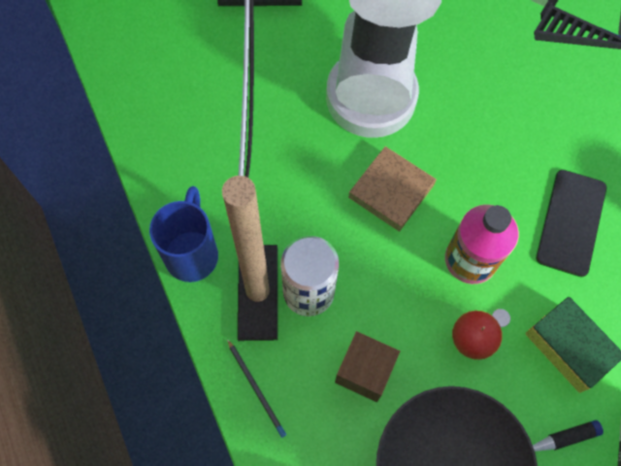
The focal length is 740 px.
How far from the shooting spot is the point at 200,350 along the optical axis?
0.927m

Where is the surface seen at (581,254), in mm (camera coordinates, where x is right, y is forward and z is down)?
(355, 970, 29)

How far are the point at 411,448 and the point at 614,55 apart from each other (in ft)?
2.122

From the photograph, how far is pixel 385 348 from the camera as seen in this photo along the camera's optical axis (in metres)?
0.873

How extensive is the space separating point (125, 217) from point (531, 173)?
1117 mm

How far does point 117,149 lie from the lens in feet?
3.367

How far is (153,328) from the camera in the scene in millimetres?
1738

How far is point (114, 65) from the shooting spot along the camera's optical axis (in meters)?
1.075

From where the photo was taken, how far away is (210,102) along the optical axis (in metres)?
1.055

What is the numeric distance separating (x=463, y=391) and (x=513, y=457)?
0.315 ft

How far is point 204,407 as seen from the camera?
1.675 metres

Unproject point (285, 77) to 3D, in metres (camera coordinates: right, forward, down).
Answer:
(-0.036, 1.072, -0.225)

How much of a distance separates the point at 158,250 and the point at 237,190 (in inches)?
10.01

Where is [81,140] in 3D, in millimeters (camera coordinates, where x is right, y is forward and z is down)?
(-590, 1913, -238)

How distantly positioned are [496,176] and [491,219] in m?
0.197

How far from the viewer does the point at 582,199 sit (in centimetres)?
99.9

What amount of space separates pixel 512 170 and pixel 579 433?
35.7 centimetres

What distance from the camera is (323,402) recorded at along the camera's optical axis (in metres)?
0.906
